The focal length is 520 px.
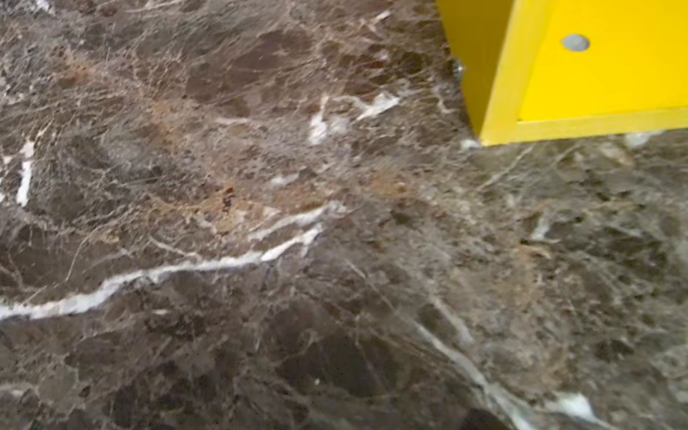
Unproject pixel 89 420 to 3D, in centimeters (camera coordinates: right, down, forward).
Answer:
(-9.2, 7.0, 18.0)

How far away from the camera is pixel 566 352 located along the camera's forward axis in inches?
7.65

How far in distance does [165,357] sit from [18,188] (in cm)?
11.6

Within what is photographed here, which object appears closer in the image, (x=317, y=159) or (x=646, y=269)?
(x=646, y=269)

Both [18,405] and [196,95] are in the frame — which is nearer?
[18,405]

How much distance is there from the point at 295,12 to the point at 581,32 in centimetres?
12.9

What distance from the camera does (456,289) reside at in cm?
20.4

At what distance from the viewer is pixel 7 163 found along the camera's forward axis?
0.234 metres

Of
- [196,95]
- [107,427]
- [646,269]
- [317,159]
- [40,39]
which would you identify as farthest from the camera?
[40,39]

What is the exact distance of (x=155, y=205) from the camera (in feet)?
0.725

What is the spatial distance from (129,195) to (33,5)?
17.8 cm

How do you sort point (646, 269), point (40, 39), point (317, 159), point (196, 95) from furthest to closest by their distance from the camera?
1. point (40, 39)
2. point (196, 95)
3. point (317, 159)
4. point (646, 269)

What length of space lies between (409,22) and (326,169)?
91 millimetres

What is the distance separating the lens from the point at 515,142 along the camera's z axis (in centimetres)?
23.2

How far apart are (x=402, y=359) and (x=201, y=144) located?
12.1cm

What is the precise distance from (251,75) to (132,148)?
6.9 cm

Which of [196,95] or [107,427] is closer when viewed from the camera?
[107,427]

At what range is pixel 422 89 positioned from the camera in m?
0.247

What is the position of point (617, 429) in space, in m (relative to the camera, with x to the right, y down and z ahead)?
(0.073, 0.055, 0.184)

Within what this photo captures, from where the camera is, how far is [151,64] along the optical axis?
263 millimetres

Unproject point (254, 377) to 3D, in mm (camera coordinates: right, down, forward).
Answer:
(-33, 53, 188)

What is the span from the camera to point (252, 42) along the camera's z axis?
0.267 metres

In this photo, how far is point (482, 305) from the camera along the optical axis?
0.661 ft
